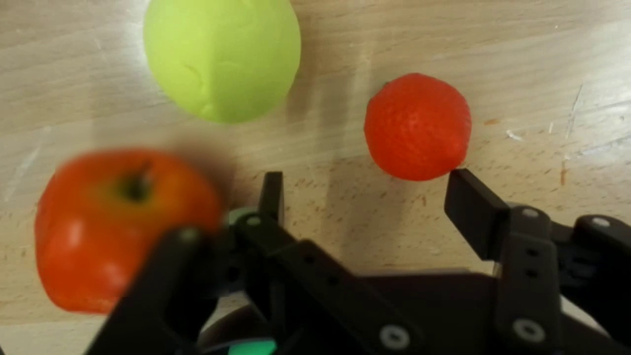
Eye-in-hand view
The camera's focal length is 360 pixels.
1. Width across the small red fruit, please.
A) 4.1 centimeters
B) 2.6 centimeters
A) 4.1 centimeters
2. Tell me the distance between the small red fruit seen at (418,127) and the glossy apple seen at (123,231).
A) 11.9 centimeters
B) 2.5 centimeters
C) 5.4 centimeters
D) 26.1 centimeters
A) 11.9 centimeters
